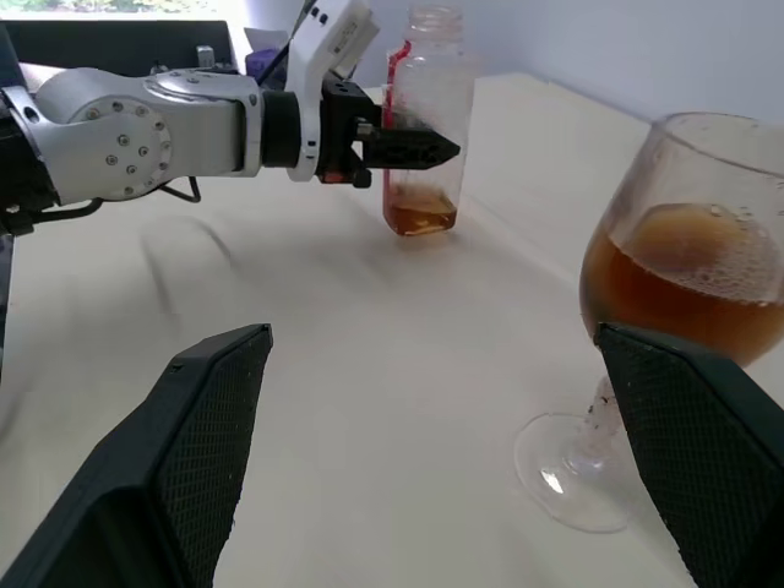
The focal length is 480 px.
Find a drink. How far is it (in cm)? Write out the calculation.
Location: (418, 208)
Endpoints: (384, 209), (456, 209)
Apparent span = 456 - 384 = 72 px
Actual span ~ 6.2 cm
Distance from the camera = focal length * actual span / apparent span = 480 * 6.2 / 72 = 41.3 cm
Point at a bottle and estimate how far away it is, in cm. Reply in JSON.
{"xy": [429, 94], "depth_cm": 32.9}
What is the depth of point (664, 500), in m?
0.08
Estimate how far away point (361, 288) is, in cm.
34.9
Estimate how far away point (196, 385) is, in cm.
6.9
